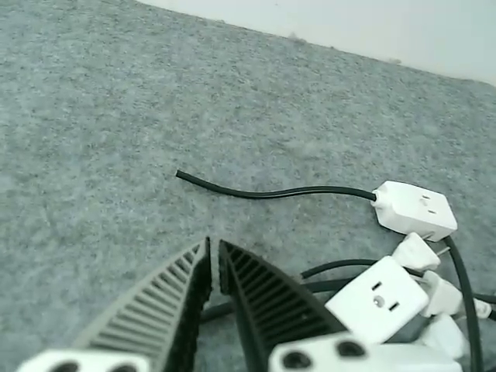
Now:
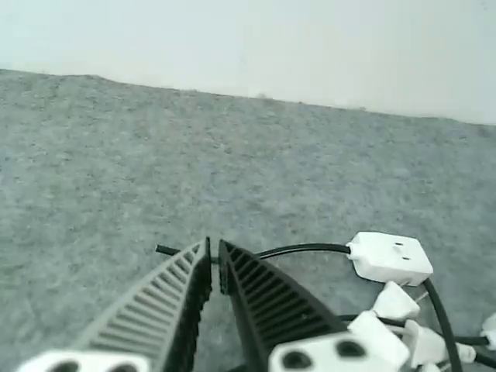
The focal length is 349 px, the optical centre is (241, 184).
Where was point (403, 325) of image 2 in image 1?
[421, 275]
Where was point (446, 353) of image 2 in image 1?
[463, 306]
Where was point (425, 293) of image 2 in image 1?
[447, 248]
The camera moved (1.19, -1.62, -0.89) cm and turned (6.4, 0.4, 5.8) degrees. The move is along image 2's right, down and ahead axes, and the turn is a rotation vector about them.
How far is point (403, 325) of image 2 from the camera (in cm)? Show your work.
Same point in image 1: (421, 275)
Lens distortion: small
With the camera's turn undone = (421, 275) rotated by (-6.4, -0.4, -5.8) degrees = (434, 298)
Disparity in x = 434 - 403 = 31 px
Pixels from centre = 434 - 241 = 193 px
Depth = (focal length * move right - pixels from centre * move ahead) / disparity = (349 * 1.19 - 193 * (-0.89)) / 31 = (415.31 - (-171.77)) / 31 = 587.08 / 31 = 18.9 cm
